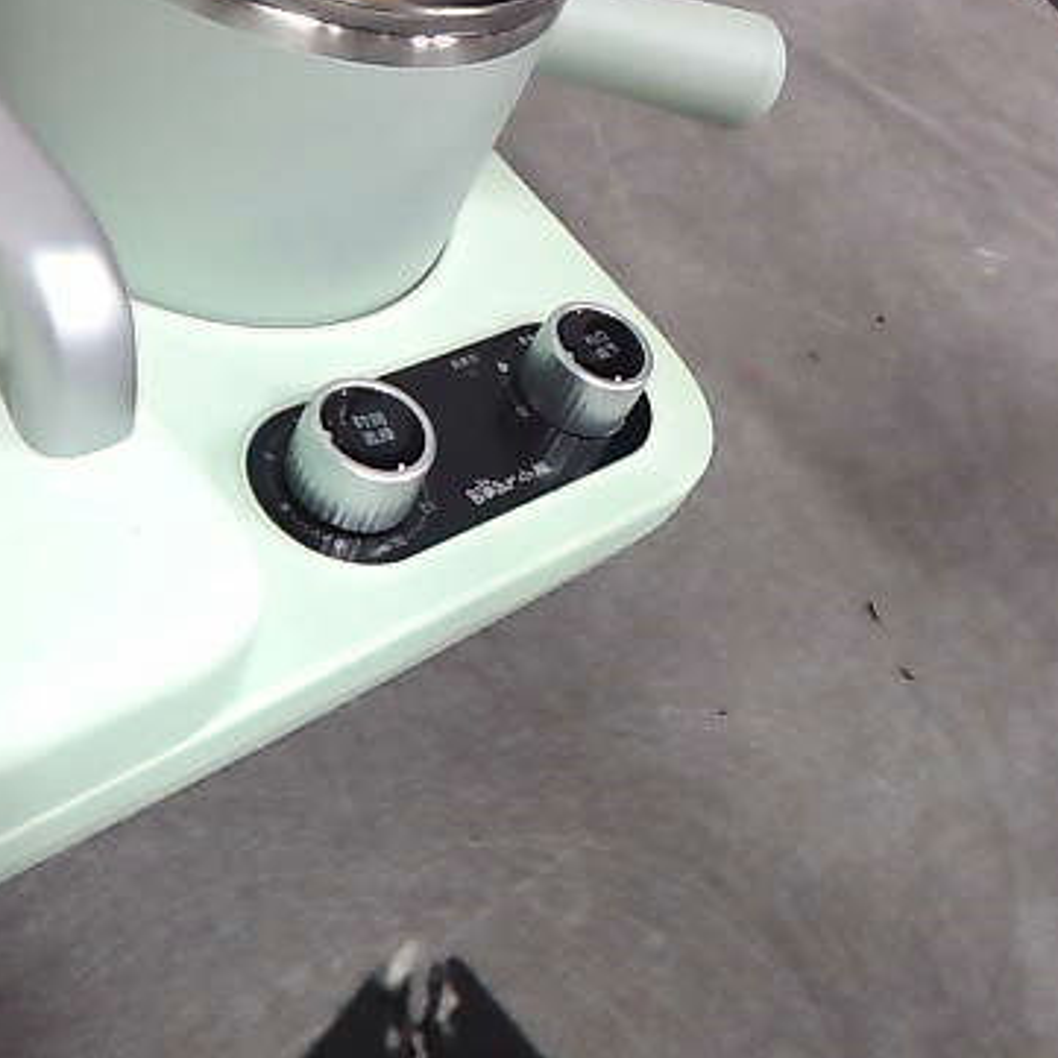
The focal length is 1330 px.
the smooth round knob near (361, 449) how wide
Give it in centimetres. Just the number.
Answer:
3.2
How far away from the viewer does the smooth round knob near (361, 449) sit (centimetres)? Just the number.
Answer:
31.0
